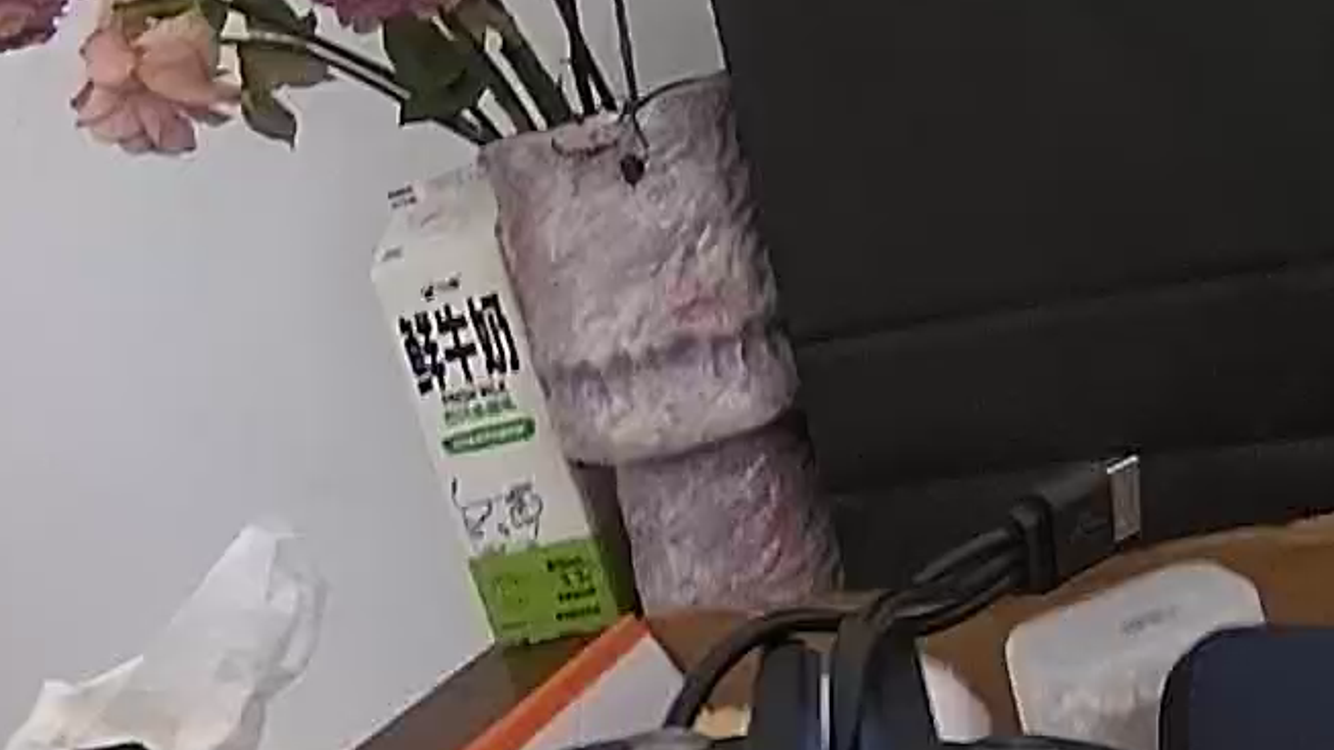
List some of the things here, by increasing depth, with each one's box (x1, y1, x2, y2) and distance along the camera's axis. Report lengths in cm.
1. pink marbled vase: [482, 78, 836, 607]; 62.9 cm
2. milk carton: [374, 166, 629, 644]; 72.8 cm

